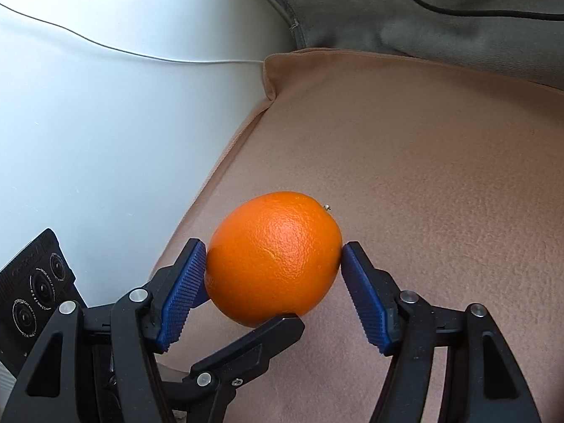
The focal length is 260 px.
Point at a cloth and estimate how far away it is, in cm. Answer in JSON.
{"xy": [465, 180], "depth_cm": 14.6}
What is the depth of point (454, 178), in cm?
15.2
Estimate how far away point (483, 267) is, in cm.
11.4
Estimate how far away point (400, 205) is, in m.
0.173
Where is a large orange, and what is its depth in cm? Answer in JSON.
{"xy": [274, 254], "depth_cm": 10.3}
